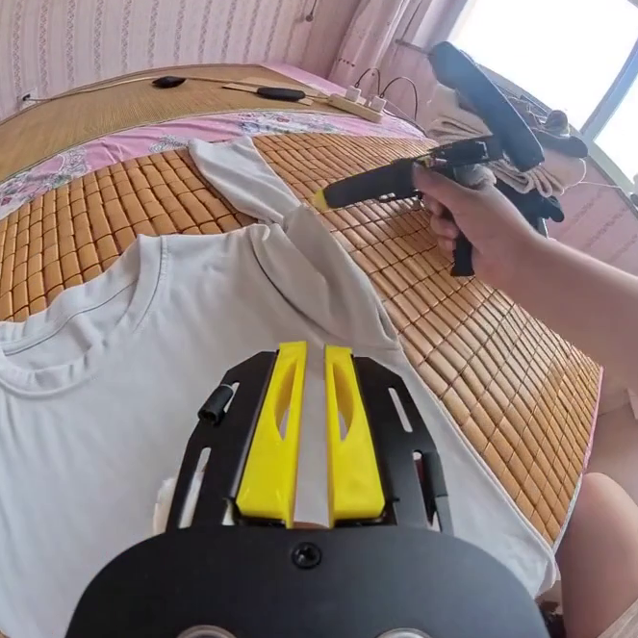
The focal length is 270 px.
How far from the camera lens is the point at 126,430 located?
18.5 cm

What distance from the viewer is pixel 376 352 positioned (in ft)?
0.93

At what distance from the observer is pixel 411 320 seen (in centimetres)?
34.1

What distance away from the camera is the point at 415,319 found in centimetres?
34.4

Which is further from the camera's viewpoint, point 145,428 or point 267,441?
point 145,428

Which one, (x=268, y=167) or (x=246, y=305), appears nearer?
(x=246, y=305)

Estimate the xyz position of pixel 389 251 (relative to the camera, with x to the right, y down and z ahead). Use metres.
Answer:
(0.108, -0.105, 0.408)

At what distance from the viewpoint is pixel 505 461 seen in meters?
0.26

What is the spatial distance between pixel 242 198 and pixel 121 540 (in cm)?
43.6

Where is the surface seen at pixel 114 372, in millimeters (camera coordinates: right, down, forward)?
(-191, 46, 206)

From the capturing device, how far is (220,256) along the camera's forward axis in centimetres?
30.5

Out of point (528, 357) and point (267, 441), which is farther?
point (528, 357)

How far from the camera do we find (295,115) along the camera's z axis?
681mm

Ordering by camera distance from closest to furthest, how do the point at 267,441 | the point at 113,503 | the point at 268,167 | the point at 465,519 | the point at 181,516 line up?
the point at 181,516
the point at 267,441
the point at 113,503
the point at 465,519
the point at 268,167

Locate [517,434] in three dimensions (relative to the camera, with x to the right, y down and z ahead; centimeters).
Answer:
(27.1, 15.0, 28.9)

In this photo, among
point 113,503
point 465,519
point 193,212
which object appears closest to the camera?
point 113,503

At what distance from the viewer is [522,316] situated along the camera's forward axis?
1.439 feet

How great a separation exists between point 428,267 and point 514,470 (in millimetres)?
324

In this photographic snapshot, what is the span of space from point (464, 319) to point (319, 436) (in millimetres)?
283

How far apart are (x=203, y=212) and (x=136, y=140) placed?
34.5 cm

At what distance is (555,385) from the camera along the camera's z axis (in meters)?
0.37

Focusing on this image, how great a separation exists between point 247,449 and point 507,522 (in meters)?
0.34

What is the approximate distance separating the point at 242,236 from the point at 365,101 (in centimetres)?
92.9
